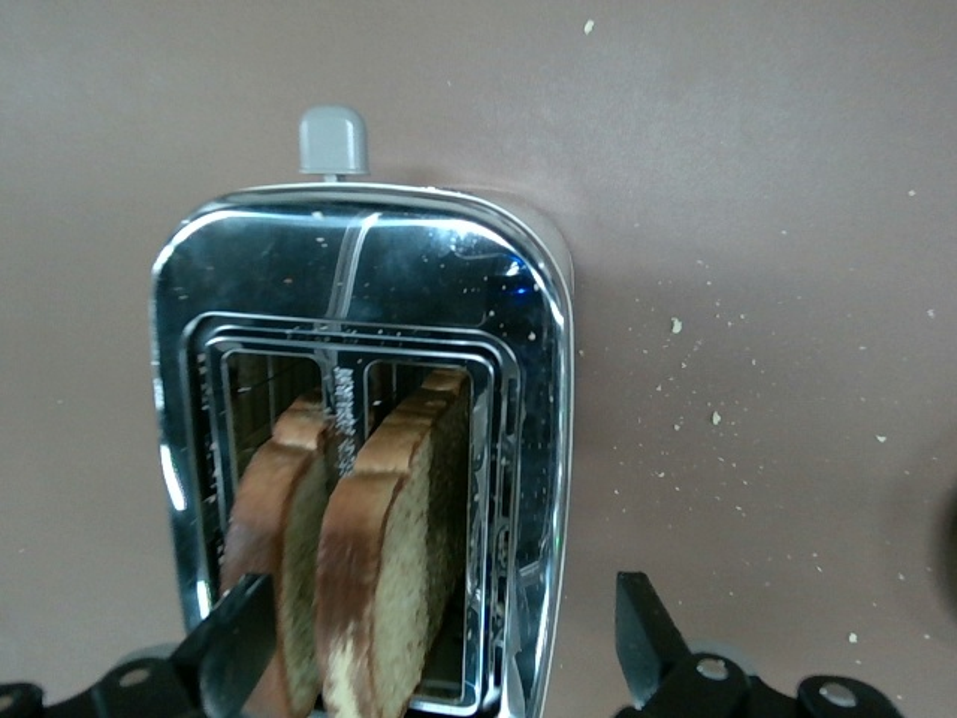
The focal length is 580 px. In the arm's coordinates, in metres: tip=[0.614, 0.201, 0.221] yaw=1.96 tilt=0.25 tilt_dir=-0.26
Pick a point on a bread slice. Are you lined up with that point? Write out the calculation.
Bread slice: pixel (391, 561)
Spot straight below the gripper: (471, 510)
Gap right in the image ≈ -0.021 m
Gap up in the image ≈ -0.003 m
Image right, in the arm's axes = (cos(yaw), sin(yaw)) = (cos(1.96), sin(1.96)) = (-0.379, 0.925)
Image up, in the arm's axes = (-sin(yaw), cos(yaw)) = (-0.925, -0.379)
Move = gap right × image right + gap up × image up = -0.021 × (-0.379, 0.925) + (-0.003) × (-0.925, -0.379) = (0.011, -0.018) m
New position = tip + move = (0.614, 0.201) + (0.011, -0.018) = (0.625, 0.183) m
Length of the move = √(0.011² + (-0.018)²) = 0.021 m
Lined up (within 0.02 m)? 0.021 ≥ 0.02, so no
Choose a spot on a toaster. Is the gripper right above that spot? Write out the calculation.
Toaster: pixel (340, 287)
Spot straight below the gripper: (471, 510)
Gap right in the image ≈ -0.040 m
Gap up in the image ≈ 0.079 m
Image right, in the arm's axes = (cos(yaw), sin(yaw)) = (cos(1.96), sin(1.96)) = (-0.379, 0.925)
Image up, in the arm's axes = (-sin(yaw), cos(yaw)) = (-0.925, -0.379)
Move = gap right × image right + gap up × image up = -0.040 × (-0.379, 0.925) + 0.079 × (-0.925, -0.379) = (-0.058, -0.067) m
New position = tip + move = (0.614, 0.201) + (-0.058, -0.067) = (0.556, 0.134) m
Length of the move = √((-0.058)² + (-0.067)²) = 0.089 m
Lined up (within 0.02 m)? 0.089 ≥ 0.02, so no
